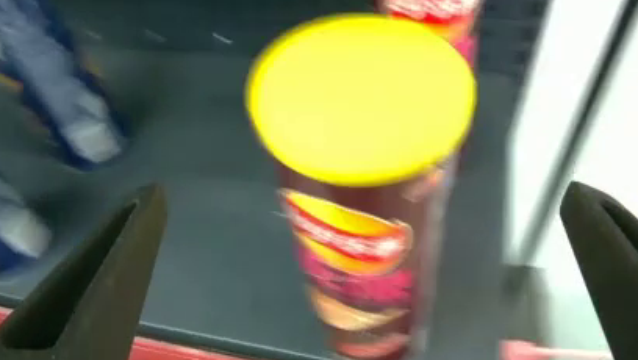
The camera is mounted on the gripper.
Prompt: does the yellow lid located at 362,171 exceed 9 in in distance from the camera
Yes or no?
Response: No.

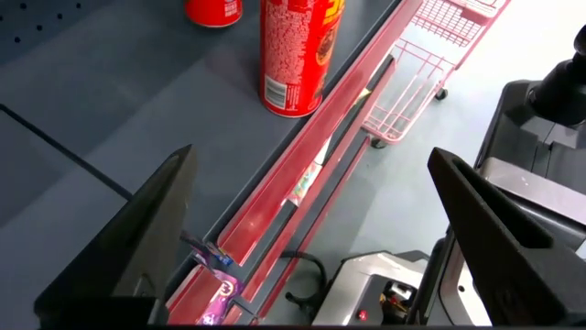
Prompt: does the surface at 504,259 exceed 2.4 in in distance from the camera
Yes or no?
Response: Yes.

